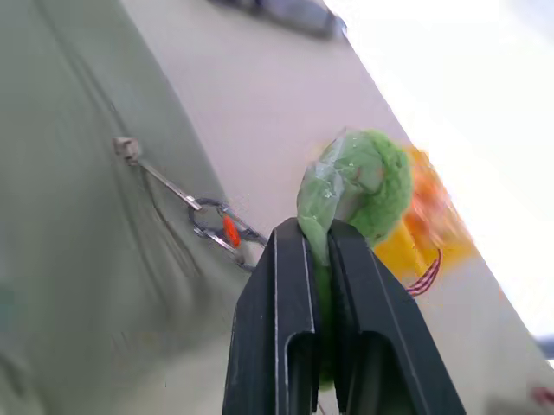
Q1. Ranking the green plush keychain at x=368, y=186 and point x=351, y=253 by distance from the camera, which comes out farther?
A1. The green plush keychain at x=368, y=186.

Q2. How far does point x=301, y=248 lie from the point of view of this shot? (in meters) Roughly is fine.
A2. 0.07 m.

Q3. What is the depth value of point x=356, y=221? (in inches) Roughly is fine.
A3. 4 in.

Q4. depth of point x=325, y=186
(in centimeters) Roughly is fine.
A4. 8 cm.

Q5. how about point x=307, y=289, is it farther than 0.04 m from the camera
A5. Yes.

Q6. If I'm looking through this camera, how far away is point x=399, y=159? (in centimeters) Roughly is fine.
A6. 10 cm.

